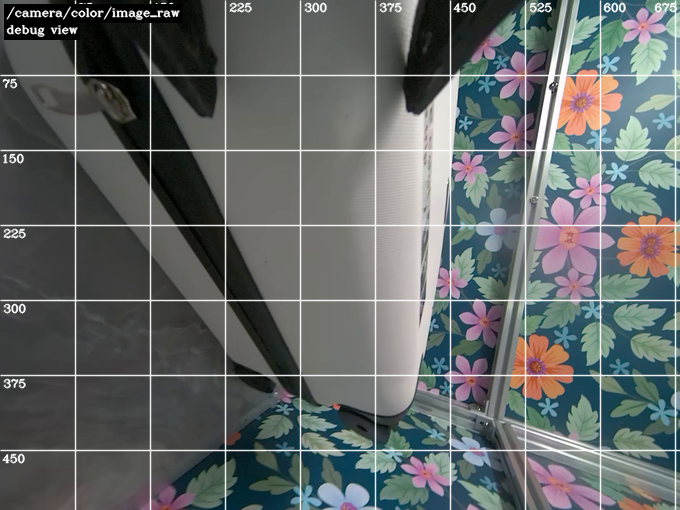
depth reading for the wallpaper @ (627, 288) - 23.2in
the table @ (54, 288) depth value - 6.8in
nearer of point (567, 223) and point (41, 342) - Point (41, 342)
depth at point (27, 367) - 6.5in
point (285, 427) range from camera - 18.1in
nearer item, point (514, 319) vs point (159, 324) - Point (159, 324)
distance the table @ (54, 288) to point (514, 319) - 27.9in
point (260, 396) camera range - 17.9in
